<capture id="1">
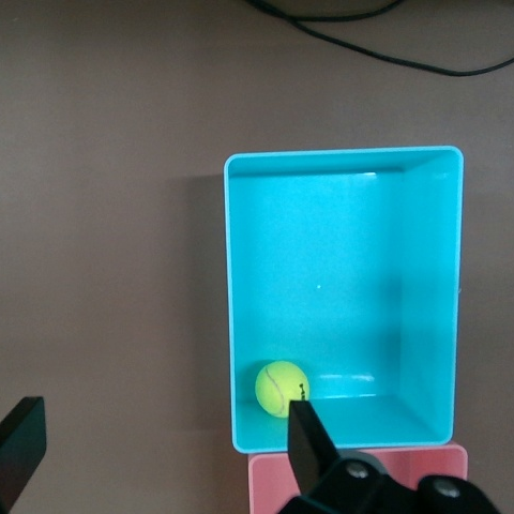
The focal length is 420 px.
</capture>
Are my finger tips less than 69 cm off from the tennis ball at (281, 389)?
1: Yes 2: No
1
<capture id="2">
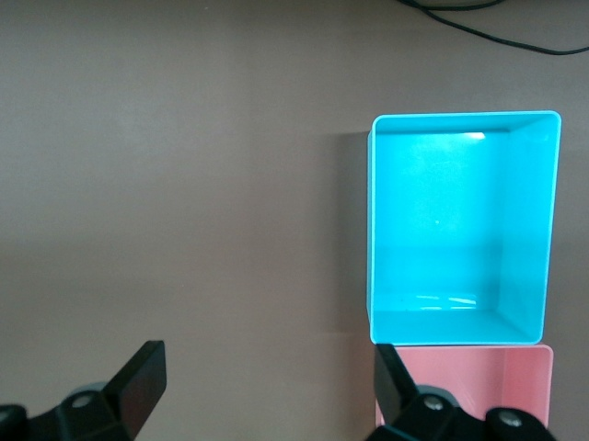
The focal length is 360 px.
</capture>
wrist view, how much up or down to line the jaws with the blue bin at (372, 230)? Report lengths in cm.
1.1 cm up
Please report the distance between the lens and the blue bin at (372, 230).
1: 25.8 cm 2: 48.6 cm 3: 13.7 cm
2
